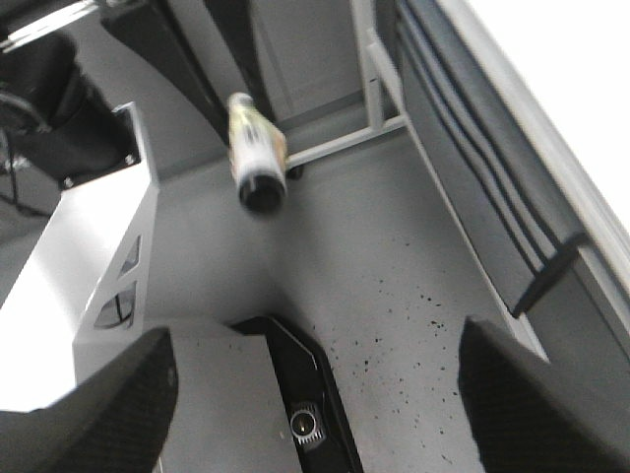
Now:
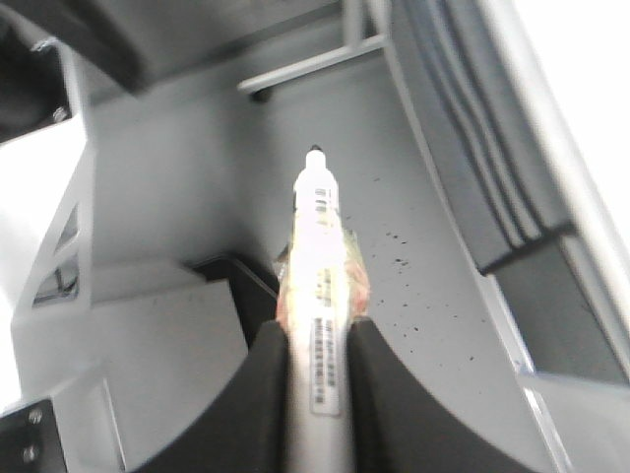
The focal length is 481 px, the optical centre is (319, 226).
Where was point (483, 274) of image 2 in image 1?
[516, 316]
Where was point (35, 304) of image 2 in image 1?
[96, 327]
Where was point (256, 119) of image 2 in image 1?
[292, 192]
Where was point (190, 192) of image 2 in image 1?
[229, 260]
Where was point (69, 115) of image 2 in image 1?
[137, 160]
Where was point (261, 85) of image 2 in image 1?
[295, 163]
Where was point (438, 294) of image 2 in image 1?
hidden
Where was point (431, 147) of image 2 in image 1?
[454, 195]
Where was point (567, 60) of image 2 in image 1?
[552, 78]
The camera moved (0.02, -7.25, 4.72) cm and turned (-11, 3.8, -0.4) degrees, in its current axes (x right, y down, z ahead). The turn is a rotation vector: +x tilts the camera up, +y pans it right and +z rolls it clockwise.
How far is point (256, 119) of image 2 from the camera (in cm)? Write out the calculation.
Match in image 1: (292, 192)
Lens distortion: small
With the camera's turn undone = (292, 192) rotated by (11, -3.8, 0.4) degrees = (259, 96)
Shift in y = 96 - 119 = -23 px
Pixels from centre = 96 - 226 = -130 px
Depth = (focal length × move down - pixels from centre × move ahead) / shift = (481 × (-7.25) - (-130) × 4.72) / (-23) = (-3487.25 - (-613.6)) / (-23) = -2873.65 / (-23) = 124.9 cm
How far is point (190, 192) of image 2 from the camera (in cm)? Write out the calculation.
Match in image 1: (229, 260)
Lens distortion: small
With the camera's turn undone = (229, 260) rotated by (11, -3.8, 0.4) degrees = (195, 166)
Shift in y = 166 - 192 = -26 px
Pixels from centre = 166 - 226 = -60 px
Depth = (focal length × move down - pixels from centre × move ahead) / shift = (481 × (-7.25) - (-60) × 4.72) / (-26) = (-3487.25 - (-283.2)) / (-26) = -3204.05 / (-26) = 123.2 cm
